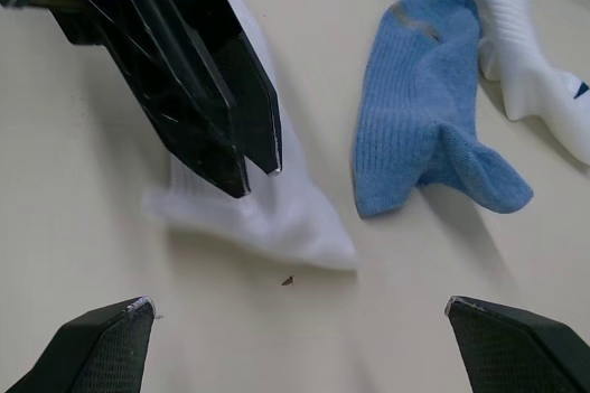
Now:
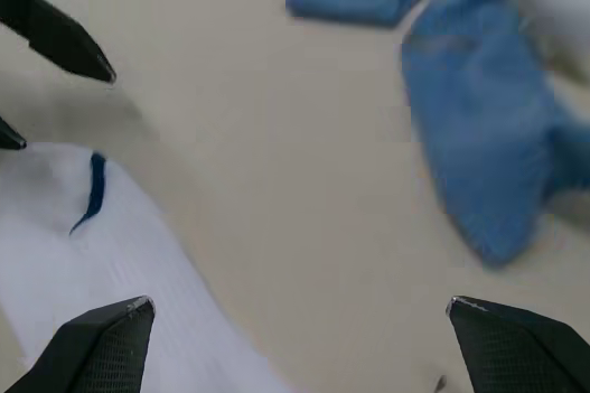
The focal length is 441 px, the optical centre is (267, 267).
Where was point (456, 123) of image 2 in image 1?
[391, 97]
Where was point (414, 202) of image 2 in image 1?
[332, 144]
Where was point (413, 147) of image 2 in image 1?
[353, 102]
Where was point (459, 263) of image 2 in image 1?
[341, 202]
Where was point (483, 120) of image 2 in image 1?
[409, 103]
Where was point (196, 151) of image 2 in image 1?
hidden
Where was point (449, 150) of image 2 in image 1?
[374, 115]
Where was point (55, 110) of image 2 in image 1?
out of view
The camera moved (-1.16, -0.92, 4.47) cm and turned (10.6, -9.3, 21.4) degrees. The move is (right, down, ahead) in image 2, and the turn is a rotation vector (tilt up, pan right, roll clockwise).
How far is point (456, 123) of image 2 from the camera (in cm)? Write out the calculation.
Match in image 1: (391, 97)
Lens distortion: small
Corrected for the turn = (391, 97) rotated by (-10.6, 9.3, -21.4) degrees = (404, 133)
Shift in x = 404 − 456 = -52 px
Pixels from centre = 404 − 267 = 137 px
Depth = (focal length × move right − pixels from centre × move ahead) ÷ shift = (441 × (-1.16) − 137 × 4.47) ÷ (-52) = (-511.56 − 612.39) ÷ (-52) = -1123.95 ÷ (-52) = 21.6 cm
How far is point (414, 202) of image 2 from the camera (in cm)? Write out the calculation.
Match in image 1: (332, 144)
Lens distortion: small
Corrected for the turn = (332, 144) rotated by (-10.6, 9.3, -21.4) degrees = (367, 197)
Shift in x = 367 − 414 = -47 px
Pixels from centre = 367 − 267 = 100 px
Depth = (focal length × move right − pixels from centre × move ahead) ÷ shift = (441 × (-1.16) − 100 × 4.47) ÷ (-47) = (-511.56 − 447) ÷ (-47) = -958.56 ÷ (-47) = 20.4 cm
